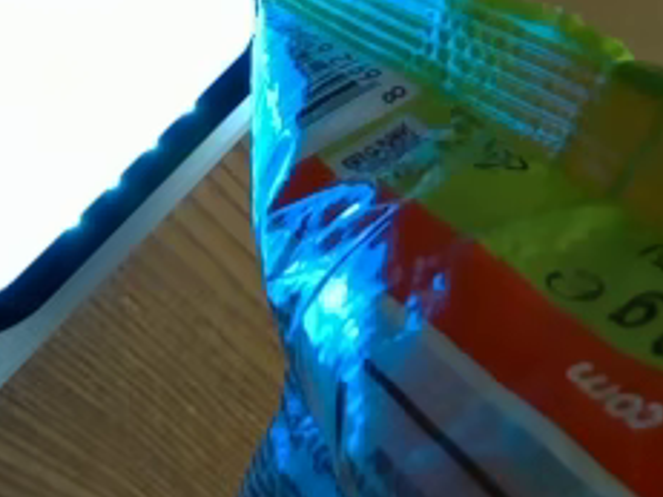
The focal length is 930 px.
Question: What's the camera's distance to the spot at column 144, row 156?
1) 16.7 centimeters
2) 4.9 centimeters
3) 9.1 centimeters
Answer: 1)

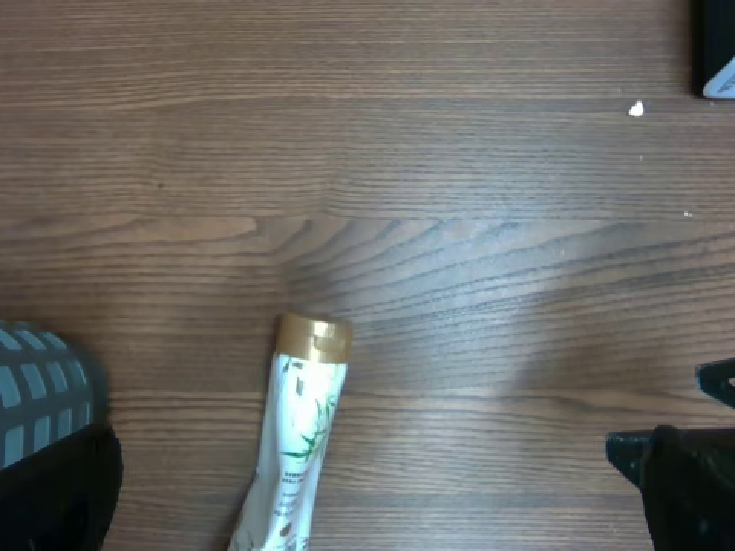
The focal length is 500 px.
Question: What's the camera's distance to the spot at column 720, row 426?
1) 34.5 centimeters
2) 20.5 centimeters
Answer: 1)

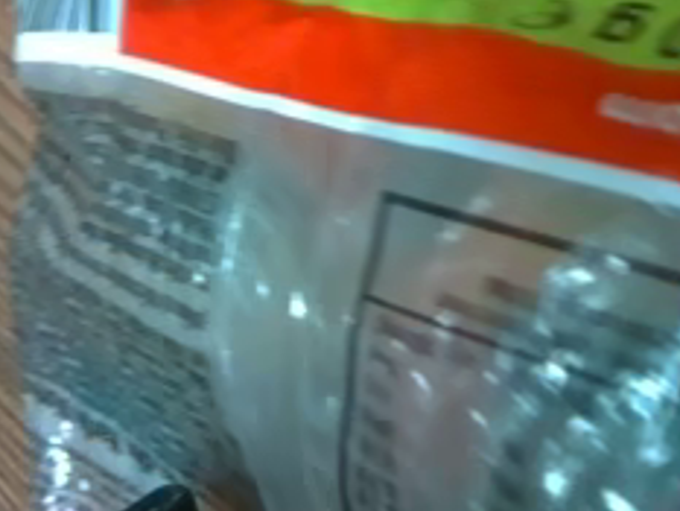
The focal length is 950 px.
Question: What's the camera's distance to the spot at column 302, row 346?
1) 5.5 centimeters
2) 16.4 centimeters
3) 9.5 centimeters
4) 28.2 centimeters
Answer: 3)

